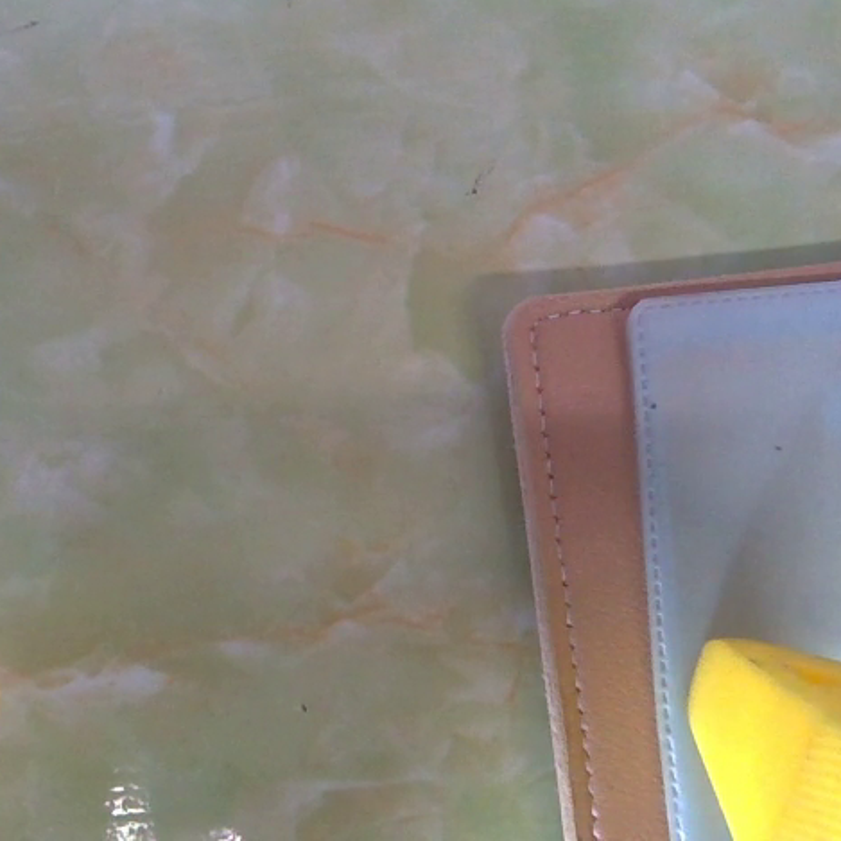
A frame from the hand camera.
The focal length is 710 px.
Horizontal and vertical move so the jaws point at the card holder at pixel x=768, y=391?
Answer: right by 6.2 cm, up by 2.5 cm
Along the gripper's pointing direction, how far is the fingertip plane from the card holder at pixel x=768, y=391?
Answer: 2.2 cm
